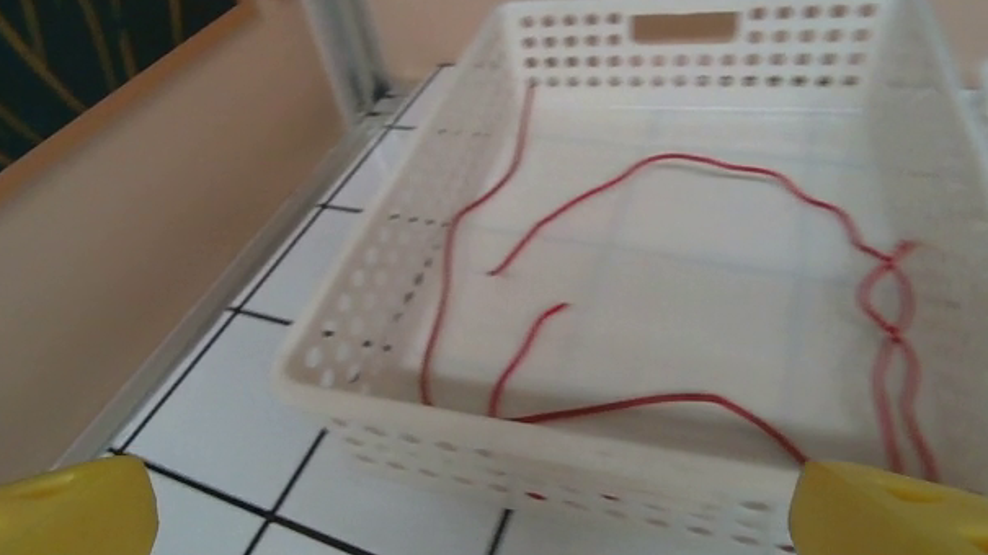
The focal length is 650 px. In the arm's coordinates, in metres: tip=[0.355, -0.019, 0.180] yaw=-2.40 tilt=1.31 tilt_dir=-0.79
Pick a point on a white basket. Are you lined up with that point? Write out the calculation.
White basket: pixel (703, 281)
Going straight down, the gripper lands: below the image
Gap right in the image ≈ 0.100 m
Gap up in the image ≈ 0.195 m
Image right, in the arm's axes = (cos(yaw), sin(yaw)) = (cos(-2.40), sin(-2.40)) = (-0.737, -0.675)
Image up, in the arm's axes = (-sin(yaw), cos(yaw)) = (0.675, -0.737)
Move = gap right × image right + gap up × image up = 0.100 × (-0.737, -0.675) + 0.195 × (0.675, -0.737) = (0.058, -0.211) m
Goal = tip + move = (0.355, -0.019) + (0.058, -0.211) = (0.413, -0.230) m
Distance to move = √(0.058² + (-0.211)²) = 0.219 m
Lined up (within 0.02 m)? 0.219 ≥ 0.02, so no
